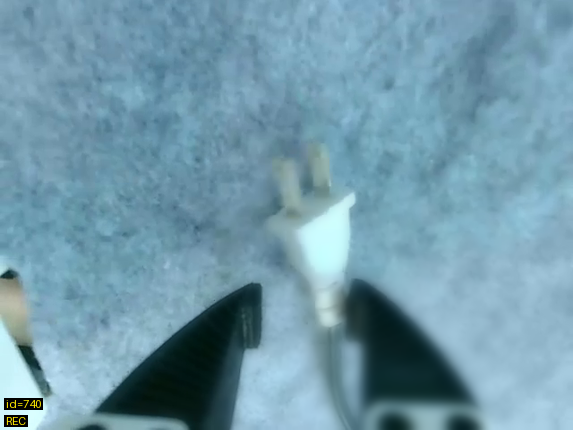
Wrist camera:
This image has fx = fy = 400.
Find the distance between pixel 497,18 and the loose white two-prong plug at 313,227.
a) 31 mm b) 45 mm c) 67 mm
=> c
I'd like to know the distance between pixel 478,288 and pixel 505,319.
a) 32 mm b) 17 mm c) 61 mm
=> b
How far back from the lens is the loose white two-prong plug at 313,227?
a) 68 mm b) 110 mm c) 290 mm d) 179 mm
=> b
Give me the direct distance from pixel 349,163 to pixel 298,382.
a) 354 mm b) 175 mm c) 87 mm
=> c
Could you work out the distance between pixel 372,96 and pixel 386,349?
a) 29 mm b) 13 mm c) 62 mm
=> c
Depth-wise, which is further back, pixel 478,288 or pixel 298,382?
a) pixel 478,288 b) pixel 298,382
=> b
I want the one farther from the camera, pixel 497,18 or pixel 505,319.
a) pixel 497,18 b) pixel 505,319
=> b
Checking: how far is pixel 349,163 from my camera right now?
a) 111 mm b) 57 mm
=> a
